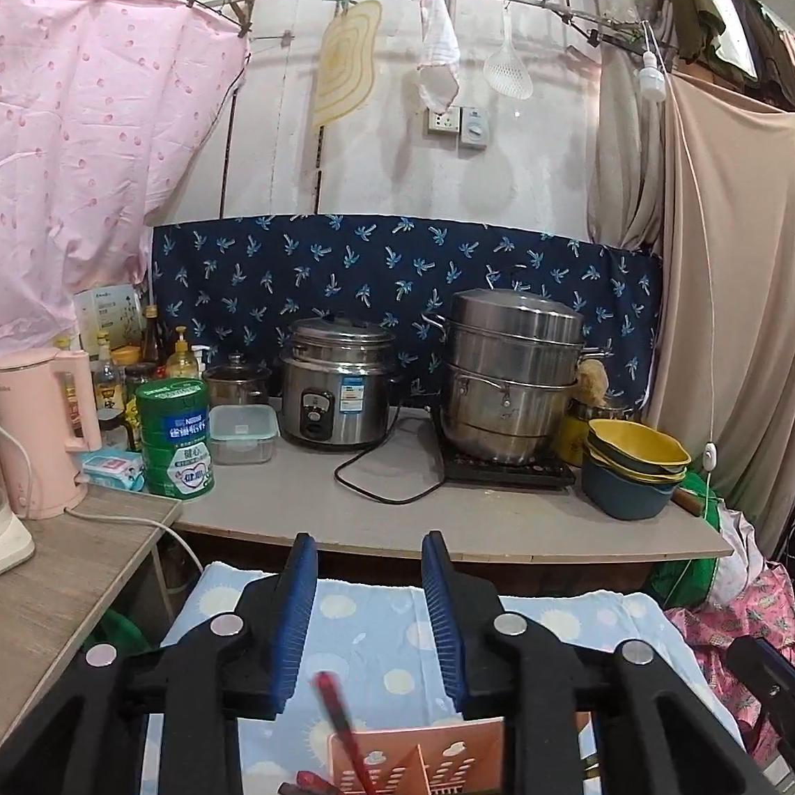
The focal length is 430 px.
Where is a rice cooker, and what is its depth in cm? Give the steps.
Location: (338, 391)
Endpoints: (282, 379), (388, 388)
Size in pixels = √((388 − 282)² + (388 − 379)²) = 106 px
True size ≈ 22.5 cm
Distance from the camera = focal length × true size ÷ size in pixels = 430 × 22.5 ÷ 106 = 91.3 cm
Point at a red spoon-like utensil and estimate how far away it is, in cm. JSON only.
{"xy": [308, 784], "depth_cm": 12.9}
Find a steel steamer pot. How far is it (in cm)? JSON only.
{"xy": [513, 376], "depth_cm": 74.6}
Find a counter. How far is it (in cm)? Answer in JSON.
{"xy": [436, 508], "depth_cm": 74.0}
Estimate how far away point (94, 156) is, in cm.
67.2
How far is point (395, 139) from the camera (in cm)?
100.5
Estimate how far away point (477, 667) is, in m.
0.069
